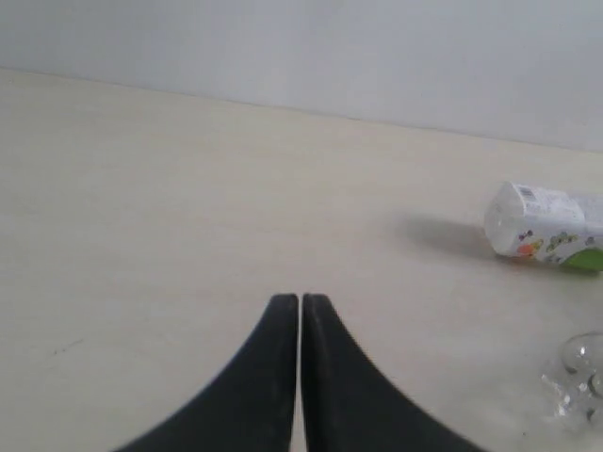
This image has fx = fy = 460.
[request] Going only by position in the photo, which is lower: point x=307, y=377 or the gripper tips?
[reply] point x=307, y=377
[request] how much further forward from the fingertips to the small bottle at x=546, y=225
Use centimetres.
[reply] 29.6 cm
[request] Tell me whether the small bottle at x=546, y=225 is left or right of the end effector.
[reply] right
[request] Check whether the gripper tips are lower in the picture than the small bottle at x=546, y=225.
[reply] yes
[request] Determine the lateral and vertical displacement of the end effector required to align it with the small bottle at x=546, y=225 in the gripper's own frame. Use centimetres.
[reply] 22.6 cm right, 9.7 cm down
